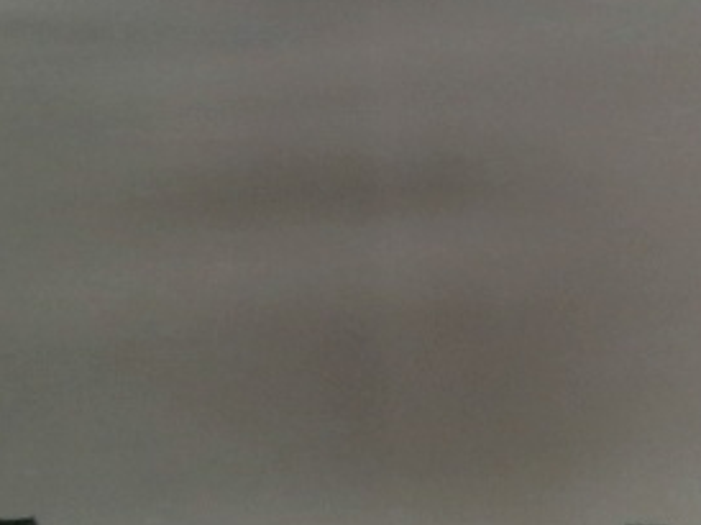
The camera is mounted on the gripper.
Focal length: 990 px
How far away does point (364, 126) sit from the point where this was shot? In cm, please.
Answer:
About 52.2cm.
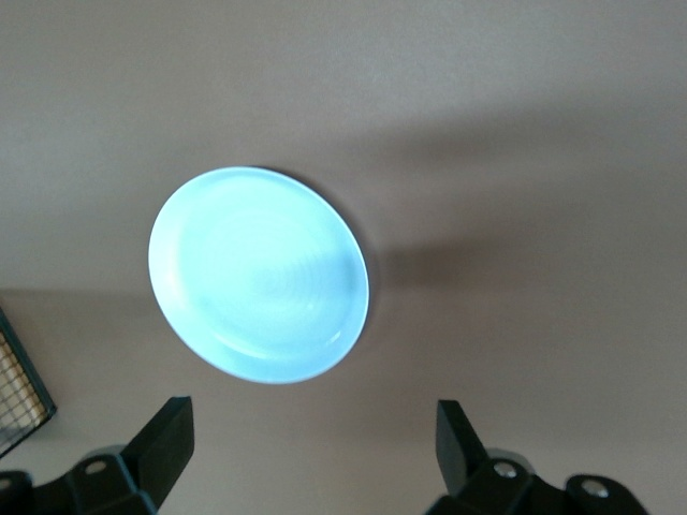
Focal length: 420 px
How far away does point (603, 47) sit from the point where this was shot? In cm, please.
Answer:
About 24.4cm.
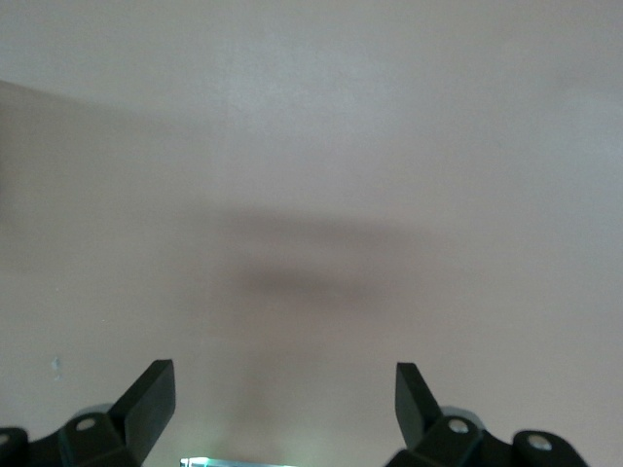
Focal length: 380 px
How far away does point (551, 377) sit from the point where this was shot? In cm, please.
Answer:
About 60.4cm.
